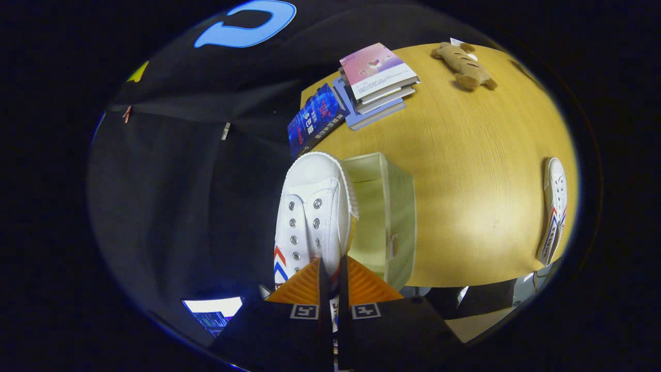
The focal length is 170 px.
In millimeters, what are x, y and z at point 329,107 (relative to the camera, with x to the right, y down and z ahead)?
(-16, -282, 431)

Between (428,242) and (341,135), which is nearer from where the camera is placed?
(428,242)

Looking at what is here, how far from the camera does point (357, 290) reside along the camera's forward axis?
88 millimetres

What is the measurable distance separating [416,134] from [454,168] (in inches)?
4.96

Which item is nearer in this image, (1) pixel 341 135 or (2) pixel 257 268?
(1) pixel 341 135

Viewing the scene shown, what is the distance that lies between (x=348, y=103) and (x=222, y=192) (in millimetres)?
761

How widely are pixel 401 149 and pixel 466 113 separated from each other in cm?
19.8

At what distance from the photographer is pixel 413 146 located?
0.35 metres

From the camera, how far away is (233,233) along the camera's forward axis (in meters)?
0.75

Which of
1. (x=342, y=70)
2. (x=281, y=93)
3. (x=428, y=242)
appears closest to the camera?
(x=428, y=242)

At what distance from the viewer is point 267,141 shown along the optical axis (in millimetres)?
924

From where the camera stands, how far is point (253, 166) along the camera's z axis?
0.86 m

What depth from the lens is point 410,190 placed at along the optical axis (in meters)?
0.31

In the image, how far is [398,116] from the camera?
369mm

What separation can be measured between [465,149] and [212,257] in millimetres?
1099

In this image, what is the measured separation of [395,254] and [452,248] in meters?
0.17

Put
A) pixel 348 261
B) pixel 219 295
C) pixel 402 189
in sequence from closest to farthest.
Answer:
1. pixel 348 261
2. pixel 402 189
3. pixel 219 295

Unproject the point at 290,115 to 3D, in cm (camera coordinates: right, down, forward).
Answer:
(-28.2, -56.0, 95.3)

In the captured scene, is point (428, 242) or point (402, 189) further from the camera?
point (428, 242)

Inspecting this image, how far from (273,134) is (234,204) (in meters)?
0.54

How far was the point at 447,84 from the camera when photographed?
0.27m

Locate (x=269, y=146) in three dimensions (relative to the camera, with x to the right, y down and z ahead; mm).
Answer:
(-395, -314, 929)

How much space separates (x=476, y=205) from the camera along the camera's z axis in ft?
0.81
